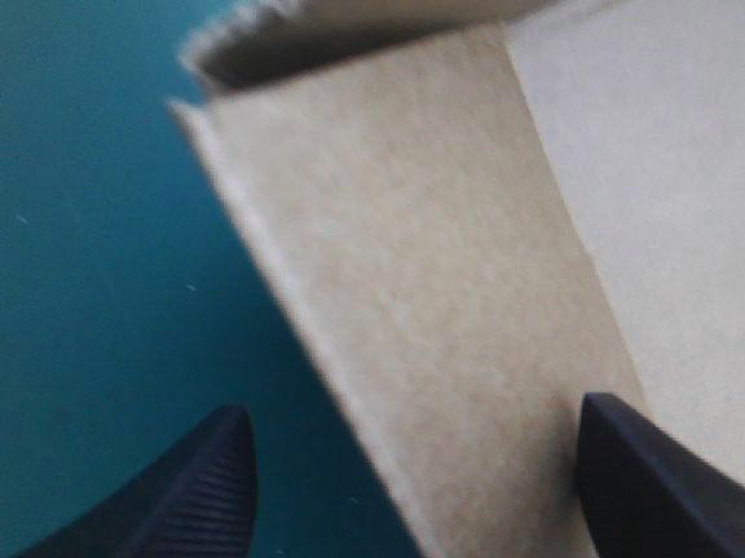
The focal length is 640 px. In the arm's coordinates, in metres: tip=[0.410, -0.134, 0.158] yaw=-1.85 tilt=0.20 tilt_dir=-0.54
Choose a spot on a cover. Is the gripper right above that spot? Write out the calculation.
Cover: at (414, 246)
Where the gripper would land: (417, 446)
Offset right in the image ≈ -0.001 m
Offset up in the image ≈ 0.040 m
Image right, in the arm's axes = (cos(yaw), sin(yaw)) = (cos(-1.85), sin(-1.85)) = (-0.276, -0.961)
Image up, in the arm's axes = (-sin(yaw), cos(yaw)) = (0.961, -0.276)
Move = offset right × image right + offset up × image up = -0.001 × (-0.276, -0.961) + 0.040 × (0.961, -0.276) = (0.039, -0.010) m
Target = tip + move = (0.410, -0.134) + (0.039, -0.010) = (0.449, -0.144) m
Length of the move = √(0.039² + (-0.010)²) = 0.040 m
Lined up (within 0.02 m)? 0.040 ≥ 0.02, so no
